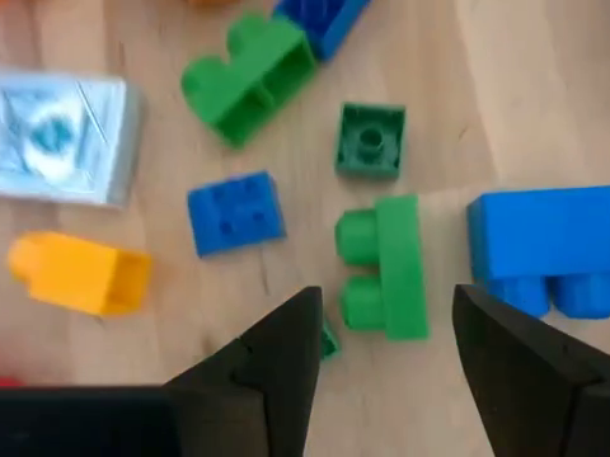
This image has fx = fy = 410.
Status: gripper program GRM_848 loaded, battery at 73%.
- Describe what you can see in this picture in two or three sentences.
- Several plastic toy building bricks in green, blue and yellow-orange are scattered about, along with a pale, shiny rectangular item at the left. Two dark gripper fingers reach in from the bottom edge. The view is slightly blurry and looks down from above.
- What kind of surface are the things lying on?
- A light wooden surface
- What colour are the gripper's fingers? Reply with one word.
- Black
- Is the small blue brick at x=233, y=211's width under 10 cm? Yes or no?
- Yes
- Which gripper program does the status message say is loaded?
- GRM_848
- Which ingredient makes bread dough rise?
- Yeast
